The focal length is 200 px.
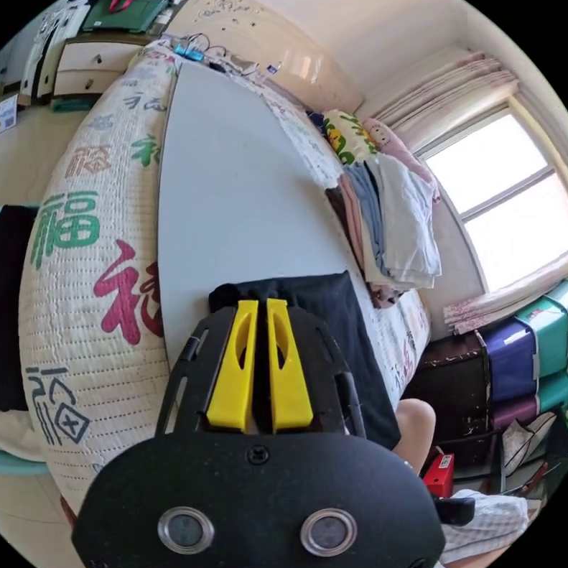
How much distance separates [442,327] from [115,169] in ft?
6.699

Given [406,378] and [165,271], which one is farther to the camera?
[406,378]

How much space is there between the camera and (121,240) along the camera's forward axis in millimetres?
177

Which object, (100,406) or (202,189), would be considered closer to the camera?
(100,406)

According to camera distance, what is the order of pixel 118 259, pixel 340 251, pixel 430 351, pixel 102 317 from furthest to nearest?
1. pixel 430 351
2. pixel 340 251
3. pixel 118 259
4. pixel 102 317

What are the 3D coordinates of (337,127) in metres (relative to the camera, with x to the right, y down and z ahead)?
(0.452, -1.231, 1.297)

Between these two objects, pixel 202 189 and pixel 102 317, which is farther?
pixel 202 189

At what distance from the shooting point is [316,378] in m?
0.073

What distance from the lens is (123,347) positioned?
14.2 centimetres

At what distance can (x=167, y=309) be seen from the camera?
17.8 centimetres

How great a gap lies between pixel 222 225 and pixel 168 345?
0.184m

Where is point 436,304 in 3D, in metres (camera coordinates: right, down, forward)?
(1.315, 0.155, 1.449)

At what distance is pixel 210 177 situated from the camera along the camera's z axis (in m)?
0.300

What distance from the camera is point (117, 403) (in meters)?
0.116

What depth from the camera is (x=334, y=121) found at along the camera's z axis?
1.313 meters

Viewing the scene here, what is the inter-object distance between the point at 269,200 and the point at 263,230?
0.096 meters

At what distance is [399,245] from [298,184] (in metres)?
0.340

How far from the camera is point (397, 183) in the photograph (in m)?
0.541

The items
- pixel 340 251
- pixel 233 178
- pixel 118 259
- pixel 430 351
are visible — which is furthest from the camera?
pixel 430 351

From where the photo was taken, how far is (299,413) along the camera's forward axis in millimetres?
60

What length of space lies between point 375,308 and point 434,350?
1134 mm

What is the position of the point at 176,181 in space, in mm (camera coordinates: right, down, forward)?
(-153, -154, 247)

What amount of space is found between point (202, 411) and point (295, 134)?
108.6cm
